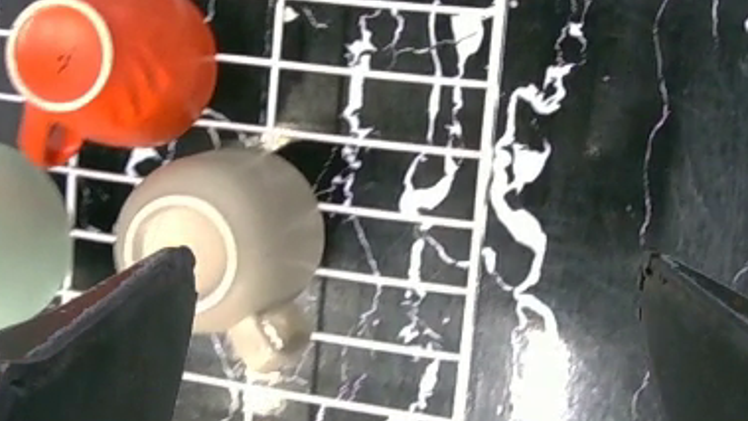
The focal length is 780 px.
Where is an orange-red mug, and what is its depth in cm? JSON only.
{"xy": [117, 68], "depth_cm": 25.5}
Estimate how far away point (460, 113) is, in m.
0.335
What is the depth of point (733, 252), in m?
0.322
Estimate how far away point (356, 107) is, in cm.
34.2
